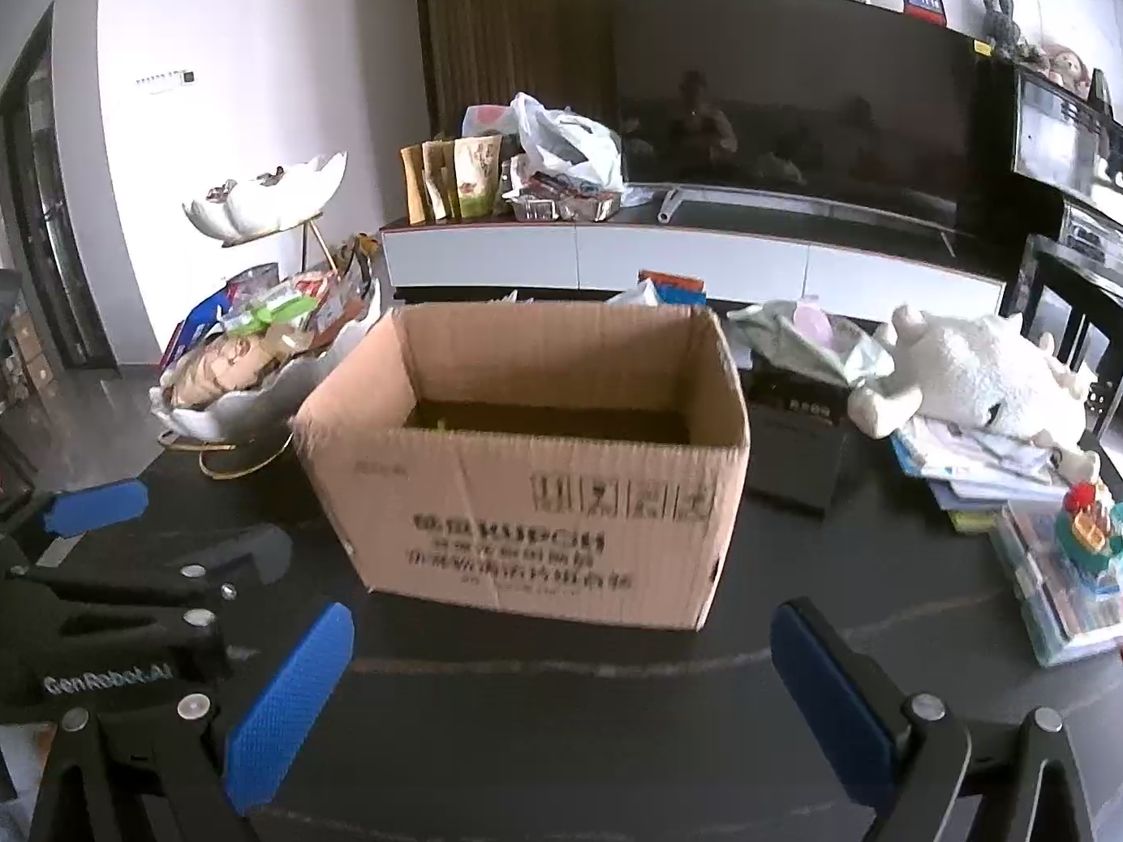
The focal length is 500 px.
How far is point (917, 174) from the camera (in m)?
1.10
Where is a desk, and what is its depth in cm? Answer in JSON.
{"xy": [577, 733], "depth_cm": 24.9}
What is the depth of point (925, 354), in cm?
37.5
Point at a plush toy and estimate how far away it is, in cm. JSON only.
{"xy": [974, 376], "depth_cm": 34.3}
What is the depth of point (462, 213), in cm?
141.9
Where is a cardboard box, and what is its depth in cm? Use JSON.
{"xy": [544, 490], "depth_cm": 22.9}
